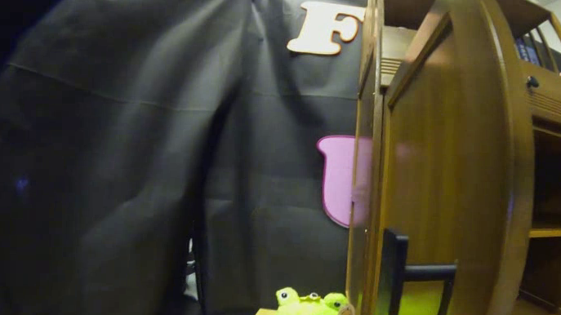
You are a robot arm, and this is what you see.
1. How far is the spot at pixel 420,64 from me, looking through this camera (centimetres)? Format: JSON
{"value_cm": 23.3}
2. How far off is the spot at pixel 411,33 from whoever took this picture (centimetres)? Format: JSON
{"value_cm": 34.4}
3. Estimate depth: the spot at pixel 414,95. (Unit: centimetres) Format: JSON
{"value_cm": 25.2}
